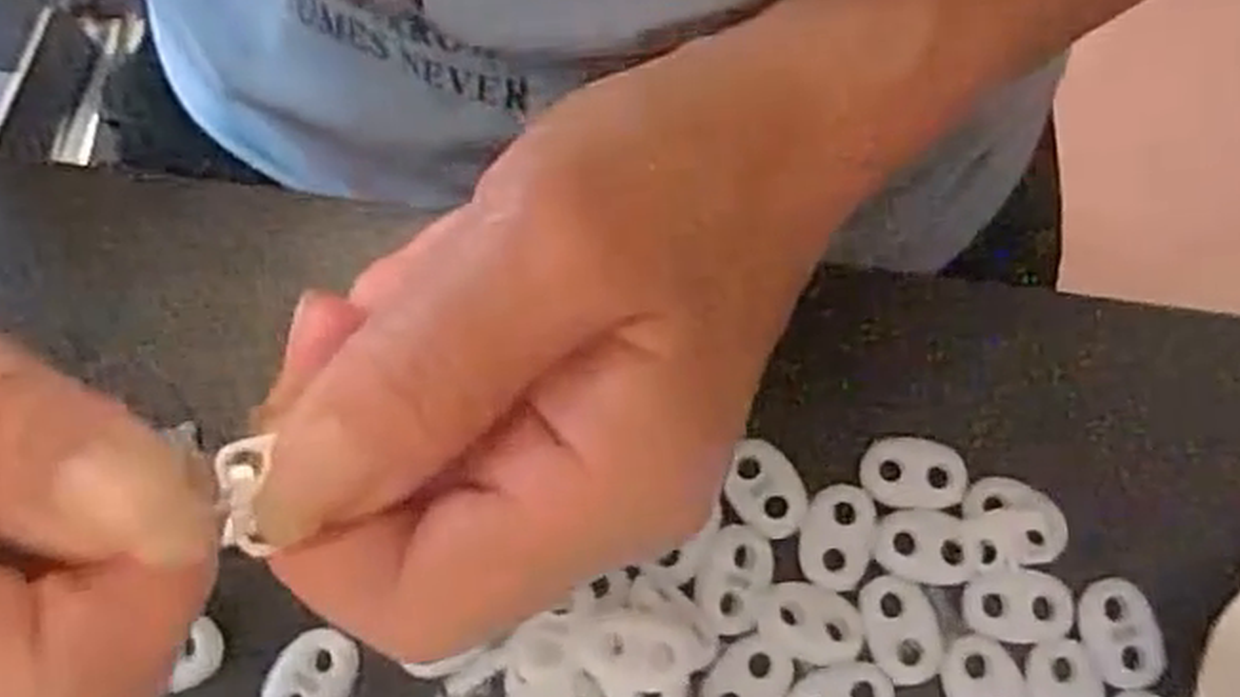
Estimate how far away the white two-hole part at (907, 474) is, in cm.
23.8
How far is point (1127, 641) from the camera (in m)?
0.226
